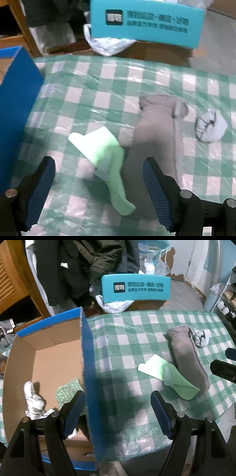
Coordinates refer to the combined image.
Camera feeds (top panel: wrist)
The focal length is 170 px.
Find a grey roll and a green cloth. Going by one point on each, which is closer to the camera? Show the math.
Grey roll: pixel (156, 132), depth ≈ 25.7 cm
Green cloth: pixel (106, 157), depth ≈ 28.6 cm
Depths: 25.7 < 28.6
Answer: grey roll
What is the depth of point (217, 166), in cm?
25.4
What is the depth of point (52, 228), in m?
0.230
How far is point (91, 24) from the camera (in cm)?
47.2
